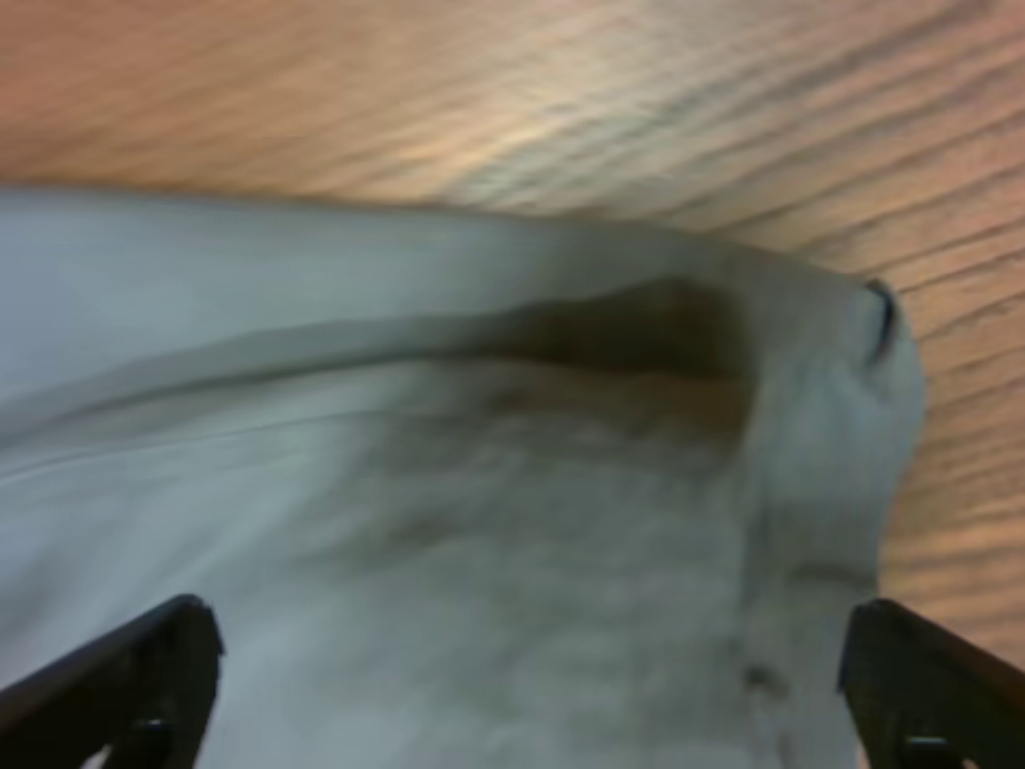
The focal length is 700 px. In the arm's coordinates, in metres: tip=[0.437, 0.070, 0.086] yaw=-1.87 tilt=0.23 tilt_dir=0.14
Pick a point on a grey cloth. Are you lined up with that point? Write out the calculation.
Grey cloth: pixel (500, 447)
Where the gripper would land: (565, 443)
Gap right in the picture: about -0.017 m
Gap up in the picture: about -0.001 m
Picture right, in the arm's axes = (cos(yaw), sin(yaw)) = (cos(-1.87), sin(-1.87)) = (-0.295, -0.956)
Picture up, in the arm's axes = (-sin(yaw), cos(yaw)) = (0.956, -0.295)
Move = gap right * picture right + gap up * picture up = -0.017 * (-0.295, -0.956) + (-0.001) * (0.956, -0.295) = (0.004, 0.017) m
Goal = tip + move = (0.437, 0.070) + (0.004, 0.017) = (0.441, 0.087) m
Length of the move = sqrt(0.004^2 + 0.017^2) = 0.017 m
Lined up (within 0.02 m)? 0.017 < 0.02, so yes
